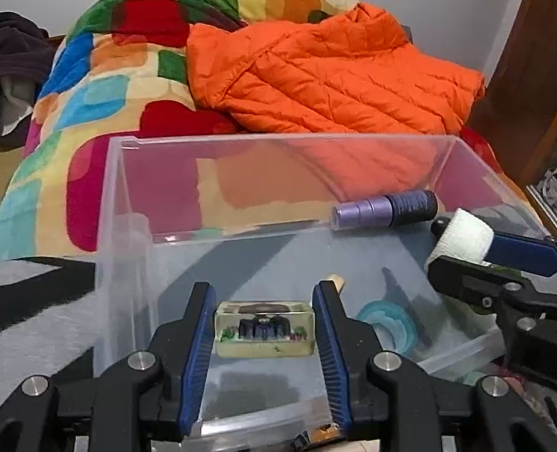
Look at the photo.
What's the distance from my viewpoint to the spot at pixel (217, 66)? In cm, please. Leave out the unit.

52.0

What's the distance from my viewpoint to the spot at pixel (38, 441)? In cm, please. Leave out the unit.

4.7

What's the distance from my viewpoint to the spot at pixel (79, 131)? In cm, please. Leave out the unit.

42.7

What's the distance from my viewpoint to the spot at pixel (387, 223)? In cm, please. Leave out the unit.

26.6

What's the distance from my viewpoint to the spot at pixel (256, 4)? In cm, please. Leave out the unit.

69.3

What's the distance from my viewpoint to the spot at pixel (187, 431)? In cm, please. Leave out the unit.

6.7

